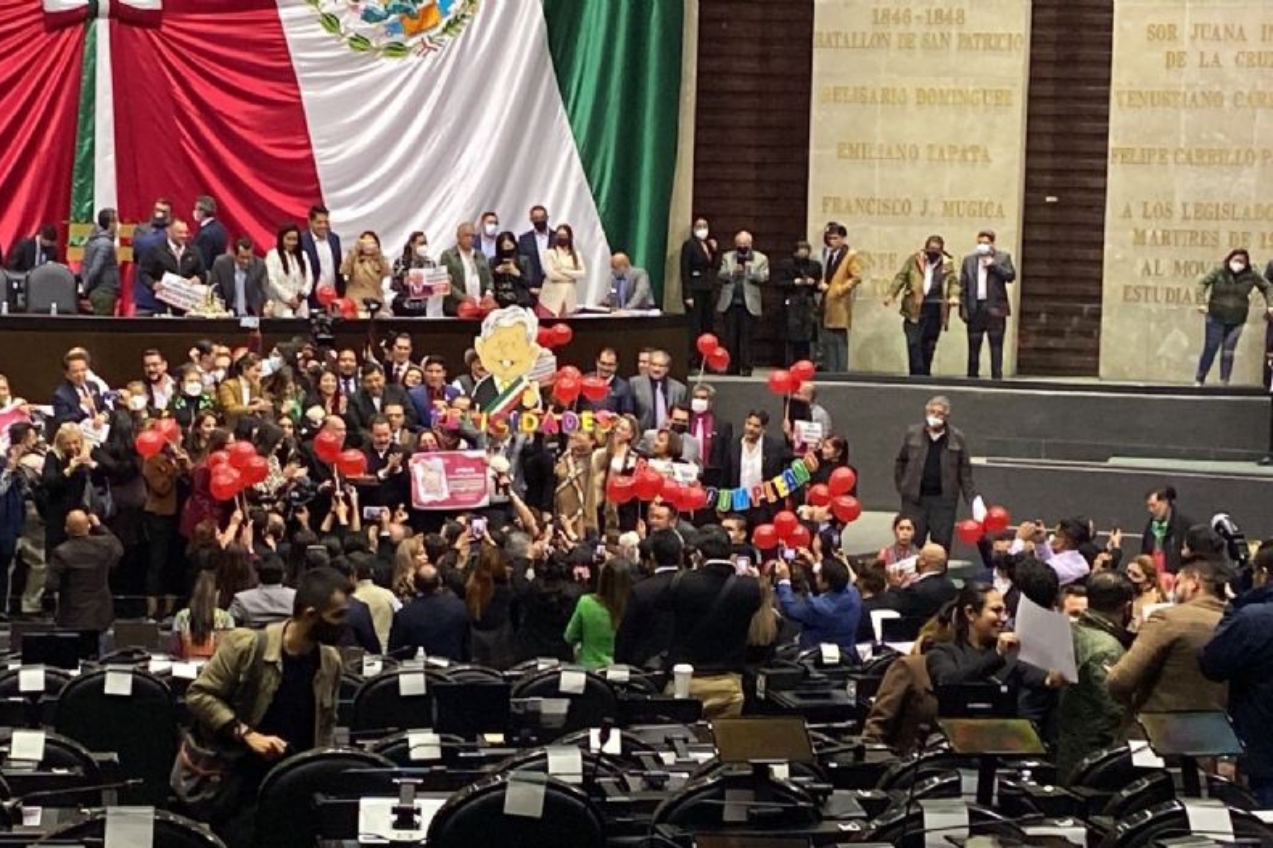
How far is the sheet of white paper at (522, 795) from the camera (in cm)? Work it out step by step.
Edge pixels: (525, 771), (525, 817)
Real size ≈ 13.7 cm
Apparent size = 817 - 771 = 46 px
Focal length ≈ 2800 px
Distance = focal length · real size / apparent size = 2800 · 13.7 / 46 = 833.9 cm
